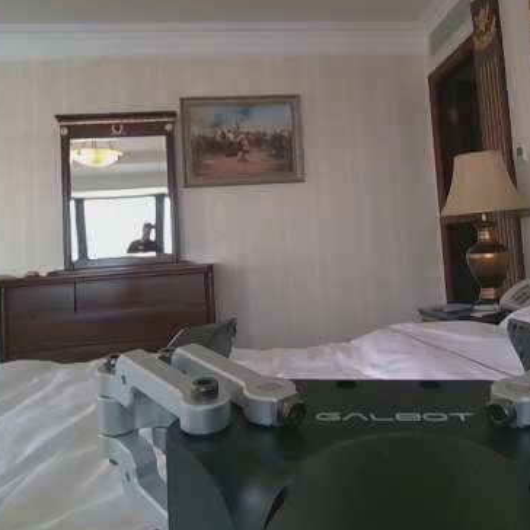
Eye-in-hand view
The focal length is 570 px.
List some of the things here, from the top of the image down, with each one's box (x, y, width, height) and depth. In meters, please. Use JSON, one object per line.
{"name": "framed painting", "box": [181, 95, 123, 93], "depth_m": 3.819}
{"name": "wood framed mirror", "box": [55, 111, 124, 158], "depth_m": 3.628}
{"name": "gold table lamp", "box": [441, 150, 88, 154], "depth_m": 2.621}
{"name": "wooden nightstand", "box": [419, 304, 91, 21], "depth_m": 2.306}

